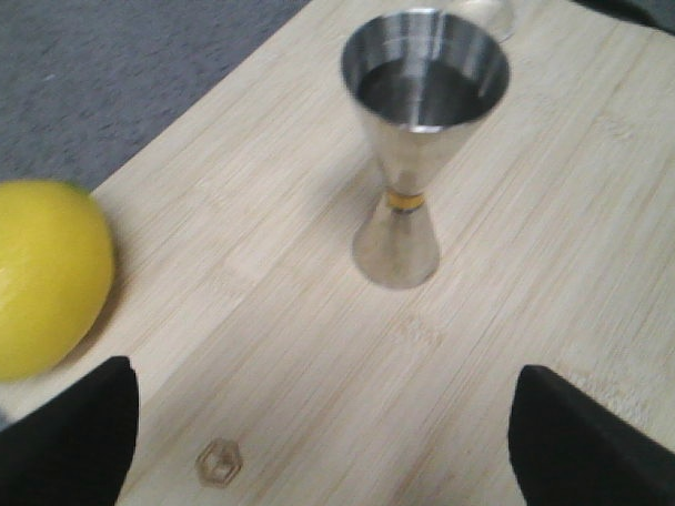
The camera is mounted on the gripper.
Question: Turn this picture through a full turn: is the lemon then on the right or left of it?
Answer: Left.

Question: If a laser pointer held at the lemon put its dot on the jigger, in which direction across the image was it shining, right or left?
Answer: Right.

